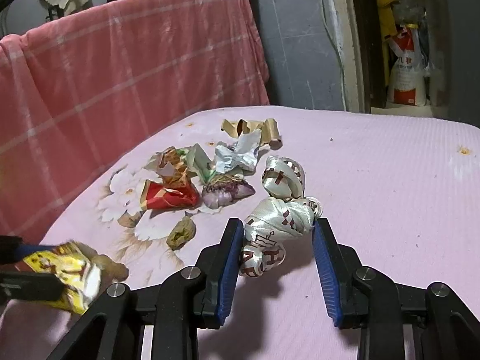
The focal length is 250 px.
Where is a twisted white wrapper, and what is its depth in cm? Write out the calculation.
Location: (277, 220)
Opposite edges: (252, 212), (308, 232)
Size in pixels = √((308 − 252)² + (232 − 212)²) = 59 px
Physical size ≈ 2.8 cm
Depth = focal length × physical size ÷ size in pixels = 250 × 2.8 ÷ 59 = 11.9 cm
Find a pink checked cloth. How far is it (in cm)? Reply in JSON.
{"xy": [65, 96], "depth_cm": 25.7}
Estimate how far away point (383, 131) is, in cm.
24.3
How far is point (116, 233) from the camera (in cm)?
18.0
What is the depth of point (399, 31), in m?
1.260
